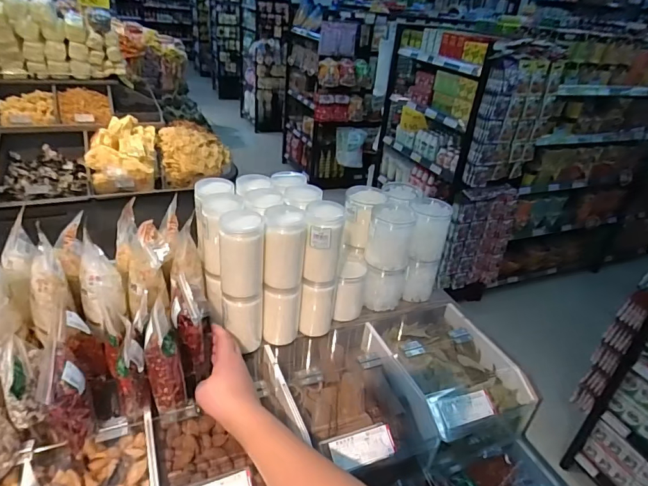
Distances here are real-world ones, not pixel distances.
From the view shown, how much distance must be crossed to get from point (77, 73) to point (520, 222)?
2.731m

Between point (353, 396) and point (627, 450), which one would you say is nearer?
point (353, 396)

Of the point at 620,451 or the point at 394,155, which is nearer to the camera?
the point at 620,451

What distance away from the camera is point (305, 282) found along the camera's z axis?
71.2cm

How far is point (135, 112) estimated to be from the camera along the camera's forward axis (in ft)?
8.103

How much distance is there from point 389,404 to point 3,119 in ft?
8.185

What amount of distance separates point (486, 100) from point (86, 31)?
6.965 ft

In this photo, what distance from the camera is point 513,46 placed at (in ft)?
6.224

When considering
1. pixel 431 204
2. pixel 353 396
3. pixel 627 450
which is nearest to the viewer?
pixel 353 396

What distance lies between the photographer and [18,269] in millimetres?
633

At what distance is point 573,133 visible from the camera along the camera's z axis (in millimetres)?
2348

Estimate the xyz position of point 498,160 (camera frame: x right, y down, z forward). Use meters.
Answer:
(0.865, -0.408, 2.135)

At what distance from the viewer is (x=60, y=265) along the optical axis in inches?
25.41

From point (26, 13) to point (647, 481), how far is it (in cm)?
343.6

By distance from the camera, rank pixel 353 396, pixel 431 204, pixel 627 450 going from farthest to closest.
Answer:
pixel 627 450 → pixel 431 204 → pixel 353 396

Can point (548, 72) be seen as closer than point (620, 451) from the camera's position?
No

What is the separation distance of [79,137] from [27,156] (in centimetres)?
27.5

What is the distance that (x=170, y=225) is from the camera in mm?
707

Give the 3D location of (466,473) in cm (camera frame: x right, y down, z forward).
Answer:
(22.4, 36.3, 67.6)

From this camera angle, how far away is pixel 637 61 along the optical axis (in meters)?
2.293

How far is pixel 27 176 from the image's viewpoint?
216.8 centimetres

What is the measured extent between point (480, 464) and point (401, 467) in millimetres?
142

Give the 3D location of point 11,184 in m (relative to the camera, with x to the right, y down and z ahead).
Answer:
(-1.535, -0.288, 2.114)
